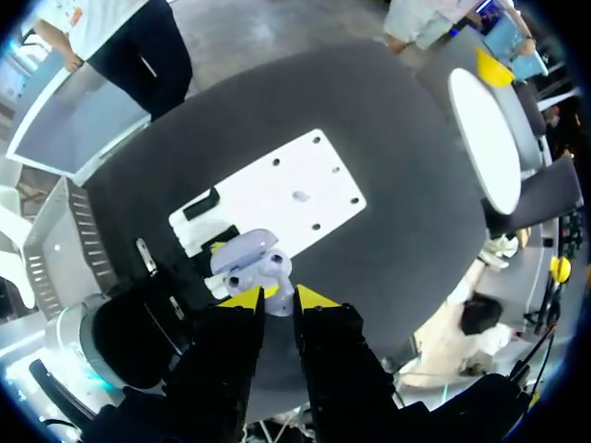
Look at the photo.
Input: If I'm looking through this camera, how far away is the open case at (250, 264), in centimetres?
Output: It's about 13cm away.
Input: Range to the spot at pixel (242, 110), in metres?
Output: 0.31m from the camera.
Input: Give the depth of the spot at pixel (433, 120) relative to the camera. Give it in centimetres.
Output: The spot at pixel (433, 120) sits about 38cm away.
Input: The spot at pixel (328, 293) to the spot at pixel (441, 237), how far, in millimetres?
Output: Just about 281mm.
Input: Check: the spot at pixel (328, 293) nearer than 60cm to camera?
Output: Yes.
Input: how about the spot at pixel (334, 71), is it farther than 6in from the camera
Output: Yes.
